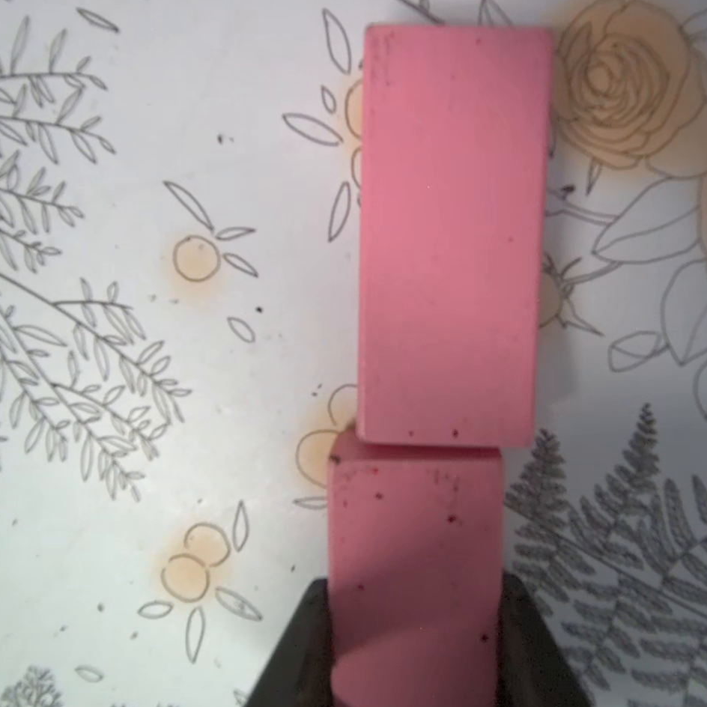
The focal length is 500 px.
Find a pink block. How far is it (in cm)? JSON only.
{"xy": [416, 550], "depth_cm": 8.2}
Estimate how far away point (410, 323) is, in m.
0.079
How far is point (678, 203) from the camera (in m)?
0.092
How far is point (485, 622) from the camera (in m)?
0.083
